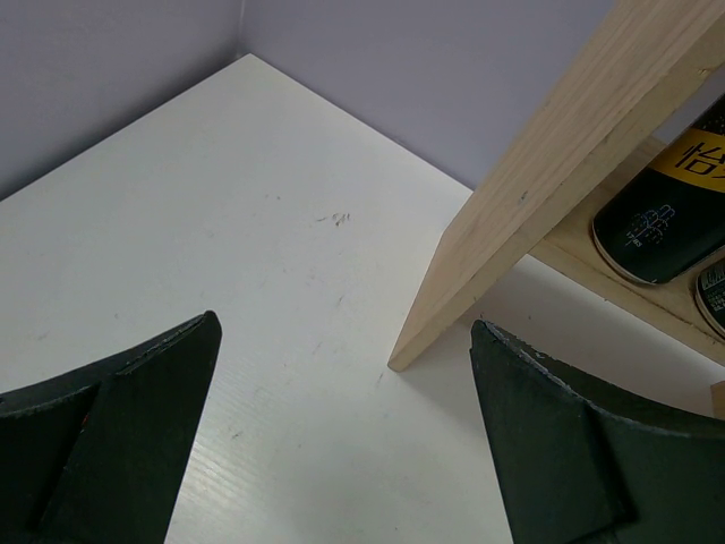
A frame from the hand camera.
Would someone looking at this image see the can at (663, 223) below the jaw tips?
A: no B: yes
A

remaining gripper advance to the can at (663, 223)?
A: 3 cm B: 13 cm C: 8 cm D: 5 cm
C

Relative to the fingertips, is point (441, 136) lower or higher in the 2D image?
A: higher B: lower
A

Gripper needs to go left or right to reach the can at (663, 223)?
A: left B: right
B

